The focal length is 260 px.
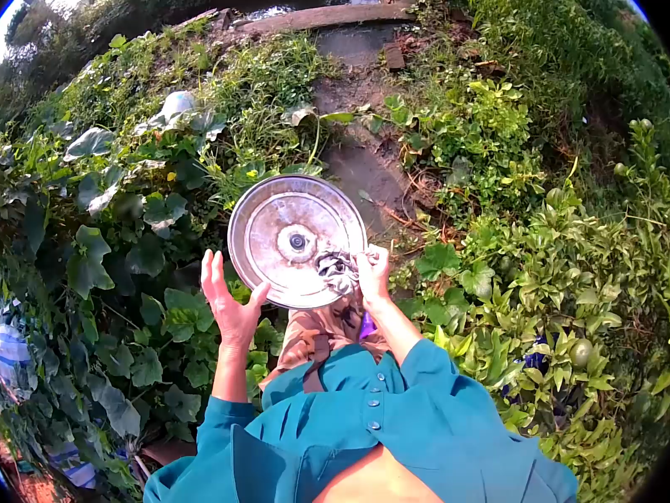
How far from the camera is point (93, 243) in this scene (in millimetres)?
681

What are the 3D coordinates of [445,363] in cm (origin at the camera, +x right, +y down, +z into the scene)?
(16.2, 16.3, 32.7)

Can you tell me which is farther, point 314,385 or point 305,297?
point 305,297

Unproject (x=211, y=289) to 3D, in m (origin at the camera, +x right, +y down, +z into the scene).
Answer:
(-0.178, 0.056, 0.341)

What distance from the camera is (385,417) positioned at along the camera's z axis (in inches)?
8.64

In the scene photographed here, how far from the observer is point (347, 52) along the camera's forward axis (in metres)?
1.443

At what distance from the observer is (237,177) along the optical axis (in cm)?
104.8

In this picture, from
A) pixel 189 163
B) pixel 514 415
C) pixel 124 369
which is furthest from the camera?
pixel 189 163

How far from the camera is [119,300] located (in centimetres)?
97.7

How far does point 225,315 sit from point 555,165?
6.742 feet

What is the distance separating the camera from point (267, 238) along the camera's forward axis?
0.468 meters

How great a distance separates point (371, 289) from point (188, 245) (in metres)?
1.132

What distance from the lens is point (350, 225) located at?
527 mm

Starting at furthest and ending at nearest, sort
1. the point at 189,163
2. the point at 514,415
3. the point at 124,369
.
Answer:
the point at 189,163 → the point at 124,369 → the point at 514,415

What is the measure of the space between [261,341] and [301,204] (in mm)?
807

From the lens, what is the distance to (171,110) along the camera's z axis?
102.4 cm

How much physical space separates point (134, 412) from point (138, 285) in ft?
2.051

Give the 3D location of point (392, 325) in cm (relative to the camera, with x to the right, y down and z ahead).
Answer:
(9.4, 12.0, 40.0)

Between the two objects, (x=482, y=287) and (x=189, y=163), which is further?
(x=189, y=163)

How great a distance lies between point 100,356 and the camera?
2.309ft

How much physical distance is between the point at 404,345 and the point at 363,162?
1.158 meters

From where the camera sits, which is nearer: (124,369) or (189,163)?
(124,369)

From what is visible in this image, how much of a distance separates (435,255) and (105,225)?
5.026 feet
